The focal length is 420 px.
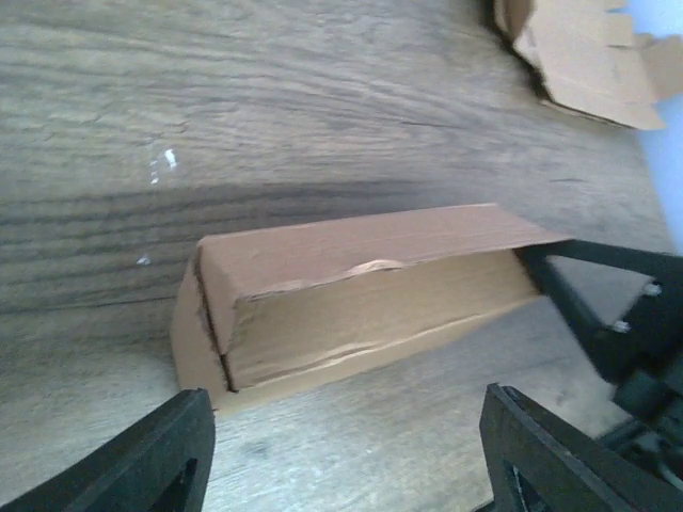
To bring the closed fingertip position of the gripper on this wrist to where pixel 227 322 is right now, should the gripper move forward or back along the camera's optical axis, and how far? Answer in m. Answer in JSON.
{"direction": "forward", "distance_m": 0.041}

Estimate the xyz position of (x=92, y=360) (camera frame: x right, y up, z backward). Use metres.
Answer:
(-0.124, -0.049, -0.203)

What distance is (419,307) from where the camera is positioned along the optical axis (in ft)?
0.608

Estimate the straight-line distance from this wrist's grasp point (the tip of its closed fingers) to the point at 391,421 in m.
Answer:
0.198

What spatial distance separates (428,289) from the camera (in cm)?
19.2

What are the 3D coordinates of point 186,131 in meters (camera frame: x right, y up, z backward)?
(-0.097, 0.078, -0.254)

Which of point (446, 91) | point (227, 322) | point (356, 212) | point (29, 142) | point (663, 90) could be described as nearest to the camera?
point (227, 322)

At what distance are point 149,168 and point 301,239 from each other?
12.8cm

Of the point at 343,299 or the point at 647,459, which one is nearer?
the point at 343,299

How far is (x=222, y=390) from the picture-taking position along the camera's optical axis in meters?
0.145

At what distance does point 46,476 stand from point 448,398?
24.1cm

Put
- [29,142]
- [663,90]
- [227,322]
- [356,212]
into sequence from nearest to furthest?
[227,322], [29,142], [356,212], [663,90]

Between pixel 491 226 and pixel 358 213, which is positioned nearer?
pixel 491 226

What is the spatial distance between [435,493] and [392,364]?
0.091 m

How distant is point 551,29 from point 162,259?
0.522 metres

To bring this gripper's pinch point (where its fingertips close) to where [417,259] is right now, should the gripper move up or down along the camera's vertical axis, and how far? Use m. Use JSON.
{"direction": "up", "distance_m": 0.035}

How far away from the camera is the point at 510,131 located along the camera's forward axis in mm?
423

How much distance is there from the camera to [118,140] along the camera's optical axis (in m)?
0.233

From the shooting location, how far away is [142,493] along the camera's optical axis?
65 mm

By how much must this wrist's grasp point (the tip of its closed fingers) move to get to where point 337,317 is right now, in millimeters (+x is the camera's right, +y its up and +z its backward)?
(-4, 12, -71)

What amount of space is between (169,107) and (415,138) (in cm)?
19.4

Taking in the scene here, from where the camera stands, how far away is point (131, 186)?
231 millimetres

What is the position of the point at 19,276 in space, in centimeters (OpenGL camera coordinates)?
(-15.5, -0.8, -19.6)

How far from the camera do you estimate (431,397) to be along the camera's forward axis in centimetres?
29.8

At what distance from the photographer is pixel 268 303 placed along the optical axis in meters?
0.156

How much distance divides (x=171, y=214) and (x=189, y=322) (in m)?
0.089

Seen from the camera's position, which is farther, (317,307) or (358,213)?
(358,213)
